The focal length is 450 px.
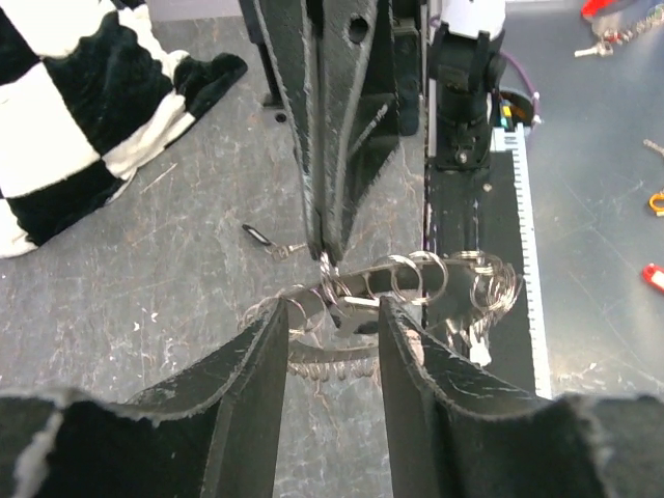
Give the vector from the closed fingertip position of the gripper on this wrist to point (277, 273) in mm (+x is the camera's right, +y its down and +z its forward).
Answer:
(-68, 12, 416)

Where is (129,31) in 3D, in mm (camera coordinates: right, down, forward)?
(-283, -304, 626)

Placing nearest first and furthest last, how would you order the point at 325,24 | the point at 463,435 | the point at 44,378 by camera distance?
the point at 463,435 < the point at 325,24 < the point at 44,378

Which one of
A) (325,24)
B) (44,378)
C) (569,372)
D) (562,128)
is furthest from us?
(562,128)

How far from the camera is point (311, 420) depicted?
1.565ft

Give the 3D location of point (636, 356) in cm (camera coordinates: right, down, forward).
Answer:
(31.5, 11.1, 45.6)

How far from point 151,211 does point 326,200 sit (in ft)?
1.793

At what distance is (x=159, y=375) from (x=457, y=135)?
485 mm

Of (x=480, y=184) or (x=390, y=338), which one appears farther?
(x=480, y=184)

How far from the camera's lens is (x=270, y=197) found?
0.622 m

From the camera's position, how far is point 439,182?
0.593 meters

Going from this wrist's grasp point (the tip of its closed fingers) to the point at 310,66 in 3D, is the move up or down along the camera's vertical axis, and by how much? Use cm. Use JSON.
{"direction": "up", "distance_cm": 8.4}

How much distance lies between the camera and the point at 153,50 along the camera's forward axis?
25.67 inches

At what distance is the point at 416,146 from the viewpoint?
627 millimetres

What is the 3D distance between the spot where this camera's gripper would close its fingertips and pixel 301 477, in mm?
373

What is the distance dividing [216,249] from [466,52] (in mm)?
389

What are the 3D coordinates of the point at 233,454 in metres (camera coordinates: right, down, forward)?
(-0.015, 0.032, 0.070)

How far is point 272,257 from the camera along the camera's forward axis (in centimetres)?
57.8

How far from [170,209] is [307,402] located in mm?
337

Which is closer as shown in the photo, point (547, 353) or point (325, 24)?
point (325, 24)

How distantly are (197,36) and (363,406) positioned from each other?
71.1 centimetres

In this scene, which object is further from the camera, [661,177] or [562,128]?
[562,128]

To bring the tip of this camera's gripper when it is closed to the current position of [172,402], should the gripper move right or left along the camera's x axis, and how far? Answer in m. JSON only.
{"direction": "left", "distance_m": 0.025}

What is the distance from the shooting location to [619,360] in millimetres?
457

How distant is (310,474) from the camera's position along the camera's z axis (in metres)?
0.453

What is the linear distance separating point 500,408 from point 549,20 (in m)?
0.815

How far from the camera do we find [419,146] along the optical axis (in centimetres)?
62.6
